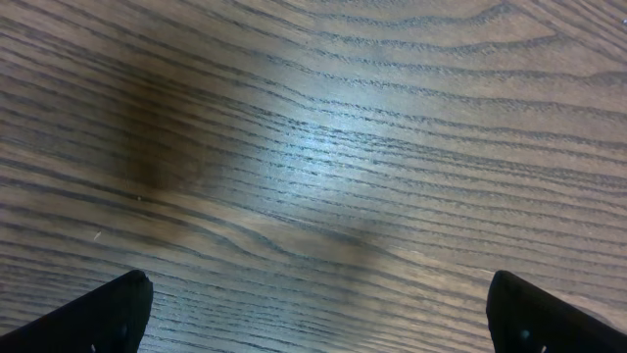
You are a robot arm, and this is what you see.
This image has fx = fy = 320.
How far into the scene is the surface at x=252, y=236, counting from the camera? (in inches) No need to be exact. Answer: approximately 5 inches
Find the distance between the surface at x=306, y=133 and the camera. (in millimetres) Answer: approximately 132 millimetres
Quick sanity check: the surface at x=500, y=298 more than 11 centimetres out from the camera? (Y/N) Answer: N
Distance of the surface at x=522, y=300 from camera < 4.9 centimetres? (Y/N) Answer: N
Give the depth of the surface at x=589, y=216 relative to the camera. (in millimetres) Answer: approximately 169 millimetres
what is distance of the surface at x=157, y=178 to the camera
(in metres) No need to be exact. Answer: approximately 0.12 metres
